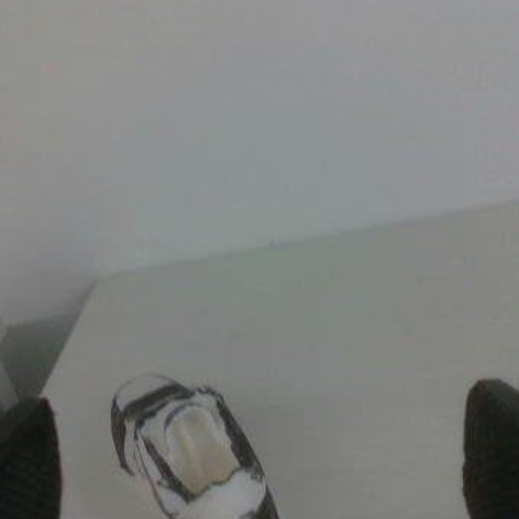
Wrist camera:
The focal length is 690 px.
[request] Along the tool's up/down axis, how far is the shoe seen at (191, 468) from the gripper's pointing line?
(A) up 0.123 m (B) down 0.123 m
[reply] (B)
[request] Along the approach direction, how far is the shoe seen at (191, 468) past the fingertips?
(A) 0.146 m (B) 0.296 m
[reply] (A)
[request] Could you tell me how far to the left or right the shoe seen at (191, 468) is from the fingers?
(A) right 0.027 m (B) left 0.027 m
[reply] (B)
